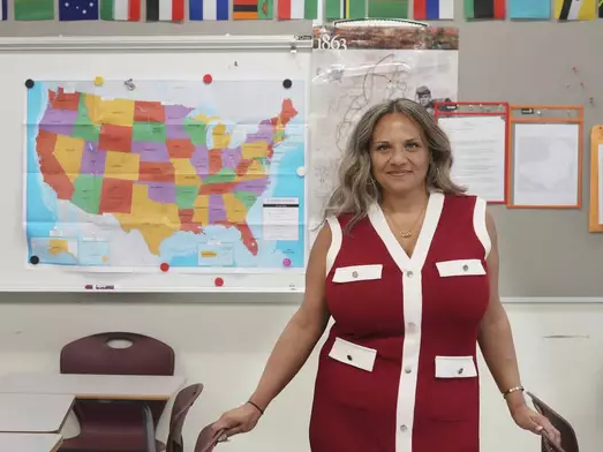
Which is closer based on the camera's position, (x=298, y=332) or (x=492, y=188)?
(x=298, y=332)

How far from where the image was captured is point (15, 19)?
108 inches

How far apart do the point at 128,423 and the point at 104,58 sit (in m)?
1.73

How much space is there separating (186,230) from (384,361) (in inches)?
60.1

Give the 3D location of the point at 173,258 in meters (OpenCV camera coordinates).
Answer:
(-0.61, 0.16, 2.74)

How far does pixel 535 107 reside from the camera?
2.76 meters

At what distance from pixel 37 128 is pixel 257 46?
1126 mm

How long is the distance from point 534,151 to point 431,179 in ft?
4.59

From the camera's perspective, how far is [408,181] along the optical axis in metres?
1.52

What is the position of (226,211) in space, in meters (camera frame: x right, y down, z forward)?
(-0.36, -0.07, 2.74)

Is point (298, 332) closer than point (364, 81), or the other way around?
point (298, 332)

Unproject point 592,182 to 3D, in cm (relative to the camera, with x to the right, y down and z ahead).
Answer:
(136, -20, 278)

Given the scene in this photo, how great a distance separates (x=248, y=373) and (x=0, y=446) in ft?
4.41

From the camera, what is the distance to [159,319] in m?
2.77

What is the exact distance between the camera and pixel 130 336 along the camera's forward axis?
8.95ft

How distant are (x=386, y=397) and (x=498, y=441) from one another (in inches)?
65.9

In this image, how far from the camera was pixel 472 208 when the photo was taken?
153cm

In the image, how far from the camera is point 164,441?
2.73m

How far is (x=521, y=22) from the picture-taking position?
2.76m

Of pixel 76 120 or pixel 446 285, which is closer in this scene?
pixel 446 285

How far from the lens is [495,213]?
9.13 feet
